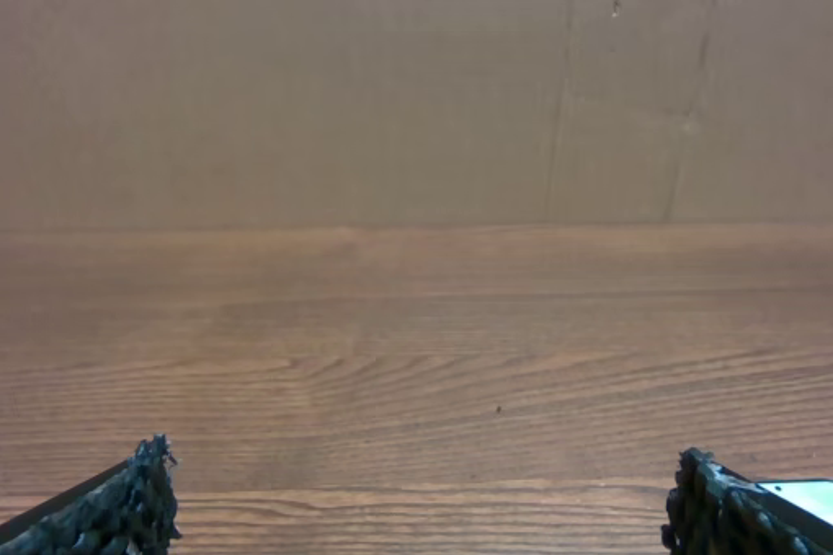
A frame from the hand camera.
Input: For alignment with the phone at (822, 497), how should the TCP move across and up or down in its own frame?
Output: The gripper should go 21.0cm right and 14.7cm down.
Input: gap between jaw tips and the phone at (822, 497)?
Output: About 28.9cm straight-line.
